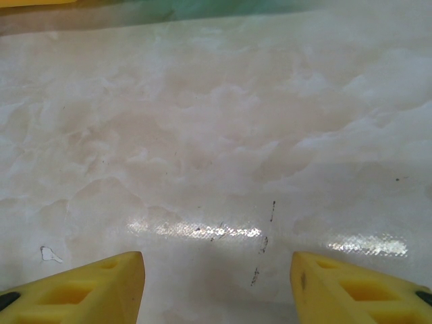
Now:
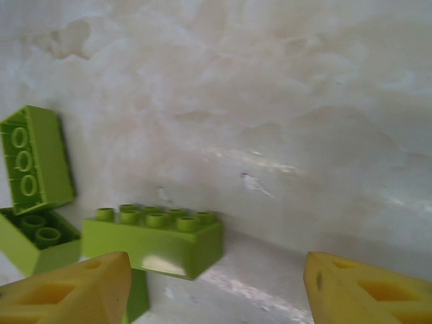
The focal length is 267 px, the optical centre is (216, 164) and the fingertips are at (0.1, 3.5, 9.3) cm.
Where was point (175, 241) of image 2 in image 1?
out of view
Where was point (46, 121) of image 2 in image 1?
out of view
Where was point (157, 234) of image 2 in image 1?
out of view
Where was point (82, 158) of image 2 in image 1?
out of view
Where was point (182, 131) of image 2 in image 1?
out of view
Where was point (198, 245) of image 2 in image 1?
out of view
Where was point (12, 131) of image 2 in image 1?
out of view
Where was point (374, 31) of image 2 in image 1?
[122, 122]
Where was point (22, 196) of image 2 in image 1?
out of view
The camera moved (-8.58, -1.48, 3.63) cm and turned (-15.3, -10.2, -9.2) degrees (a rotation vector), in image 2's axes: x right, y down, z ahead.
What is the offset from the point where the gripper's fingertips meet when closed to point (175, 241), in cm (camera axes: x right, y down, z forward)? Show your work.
Match in image 1: out of view, so can't triangulate
Depth ≈ 11.0 cm
Right of the camera = (x - centre x) * depth / focal length = (175 - 216) * 11.0 / 267 = -1.7 cm
Down from the camera = (y - centre y) * depth / focal length = (241 - 164) * 11.0 / 267 = 3.2 cm
Offset = (right, down, depth) - fingertips = (-1.7, 3.2, 11.0) - (0.1, 3.5, 9.3) = (-1.8, -0.3, 1.7) cm
If I closed now, would that point be between the fingertips? no
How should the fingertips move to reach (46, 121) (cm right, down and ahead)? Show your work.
Match in image 1: out of view, so can't triangulate
Depth ≈ 17.2 cm
Right of the camera ≈ -11.1 cm
Down from the camera ≈ -2.8 cm
Offset = (right, down, depth) - fingertips = (-11.1, -2.8, 17.2) - (0.1, 3.5, 9.3) = (-11.2, -6.3, 7.9) cm
If I closed now, would that point be between the fingertips? no
